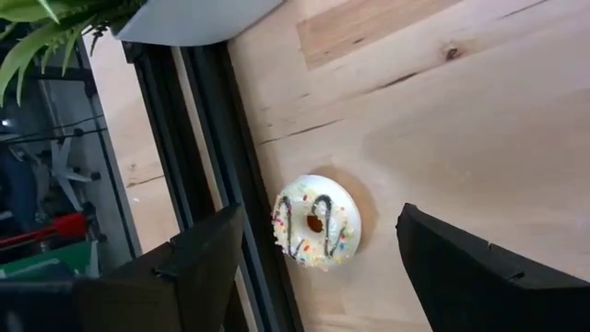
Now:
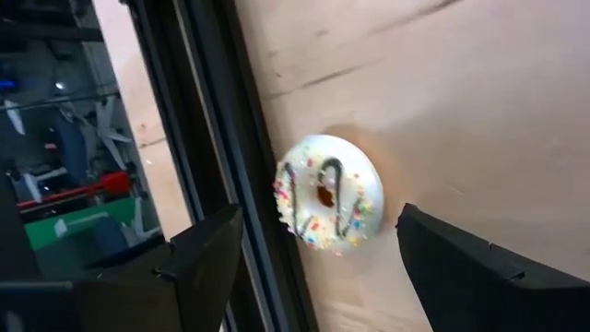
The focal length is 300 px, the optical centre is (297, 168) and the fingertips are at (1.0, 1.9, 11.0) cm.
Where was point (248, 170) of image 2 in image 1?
[245, 202]
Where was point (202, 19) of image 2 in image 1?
[207, 82]
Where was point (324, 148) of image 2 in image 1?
[317, 186]
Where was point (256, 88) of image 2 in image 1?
[251, 136]
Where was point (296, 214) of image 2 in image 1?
[290, 238]
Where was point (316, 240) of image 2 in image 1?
[307, 259]
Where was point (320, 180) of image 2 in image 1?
[312, 211]
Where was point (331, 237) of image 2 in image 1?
[320, 257]
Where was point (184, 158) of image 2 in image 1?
[183, 193]
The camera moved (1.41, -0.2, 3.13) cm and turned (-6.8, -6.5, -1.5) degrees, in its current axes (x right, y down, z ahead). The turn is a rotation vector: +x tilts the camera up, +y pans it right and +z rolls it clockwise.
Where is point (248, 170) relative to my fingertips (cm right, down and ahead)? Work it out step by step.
Same point in image 1: (245, 202)
Lens distortion: small
Corrected for the turn = (245, 202) rotated by (6.8, 6.5, 1.5) degrees = (279, 165)
Parallax in x = 279 - 248 = 31 px
Pixels from centre = 279 - 297 = -18 px
Depth = (focal length × move right - pixels from centre × move ahead) / parallax = (300 × 1.41 - (-18) × 3.13) / 31 = (423 - (-56.34)) / 31 = 479.34 / 31 = 15.5 cm
Right of the camera = (x - centre x) × depth / focal length = (248 - 297) × 15.5 / 300 = -2.5 cm
Down from the camera = (y - centre y) × depth / focal length = (170 - 168) × 15.5 / 300 = 0.1 cm
From the fingertips = (right, down, depth) - fingertips = (-2.5, 0.1, 15.5) - (1.0, 1.9, 11.0) = (-3.5, -1.8, 4.5) cm
Between the fingers? no
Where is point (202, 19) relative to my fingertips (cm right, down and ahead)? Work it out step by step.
Same point in image 1: (207, 82)
Lens distortion: small
Corrected for the turn = (207, 82) rotated by (6.8, 6.5, 1.5) degrees = (243, 43)
Parallax in x = 243 - 202 = 41 px
Pixels from centre = 243 - 297 = -54 px
Depth = (focal length × move right - pixels from centre × move ahead) / parallax = (300 × 1.41 - (-54) × 3.13) / 41 = (423 - (-169.02)) / 41 = 592.02 / 41 = 14.4 cm
Right of the camera = (x - centre x) × depth / focal length = (202 - 297) × 14.4 / 300 = -4.6 cm
Down from the camera = (y - centre y) × depth / focal length = (19 - 168) × 14.4 / 300 = -7.2 cm
From the fingertips = (right, down, depth) - fingertips = (-4.6, -7.2, 14.4) - (1.0, 1.9, 11.0) = (-5.6, -9.1, 3.4) cm
Between the fingers? no
